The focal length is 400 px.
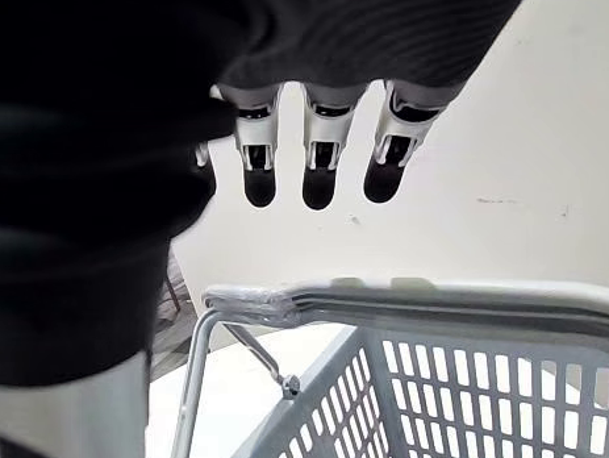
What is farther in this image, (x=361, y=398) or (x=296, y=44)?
(x=361, y=398)

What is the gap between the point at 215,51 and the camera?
2.33 inches

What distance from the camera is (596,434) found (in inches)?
11.31

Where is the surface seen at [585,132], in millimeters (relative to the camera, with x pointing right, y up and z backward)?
(296, 101, -475)

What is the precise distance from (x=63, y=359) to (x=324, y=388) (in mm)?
253

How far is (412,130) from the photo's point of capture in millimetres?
158

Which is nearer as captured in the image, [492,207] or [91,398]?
[91,398]

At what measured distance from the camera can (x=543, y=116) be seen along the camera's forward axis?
0.488 meters

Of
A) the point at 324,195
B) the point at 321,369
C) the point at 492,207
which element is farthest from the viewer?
the point at 492,207

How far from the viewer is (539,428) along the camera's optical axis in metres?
0.296

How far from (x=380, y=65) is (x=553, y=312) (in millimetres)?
114

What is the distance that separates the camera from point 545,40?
461 millimetres

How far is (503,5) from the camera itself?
0.078m

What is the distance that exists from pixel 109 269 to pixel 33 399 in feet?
0.093

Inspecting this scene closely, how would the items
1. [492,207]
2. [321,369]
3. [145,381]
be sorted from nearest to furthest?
[145,381] < [321,369] < [492,207]

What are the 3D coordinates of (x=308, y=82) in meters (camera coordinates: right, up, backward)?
(0.001, 0.037, -0.104)

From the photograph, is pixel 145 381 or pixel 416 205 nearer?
pixel 145 381

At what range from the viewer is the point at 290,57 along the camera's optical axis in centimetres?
8.8

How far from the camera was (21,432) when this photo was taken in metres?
0.063

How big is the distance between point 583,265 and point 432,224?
6.94 inches

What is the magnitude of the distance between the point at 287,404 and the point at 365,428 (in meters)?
0.101

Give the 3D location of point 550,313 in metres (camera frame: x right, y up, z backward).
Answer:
(0.087, -0.031, -0.152)

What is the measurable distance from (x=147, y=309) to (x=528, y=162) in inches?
21.07
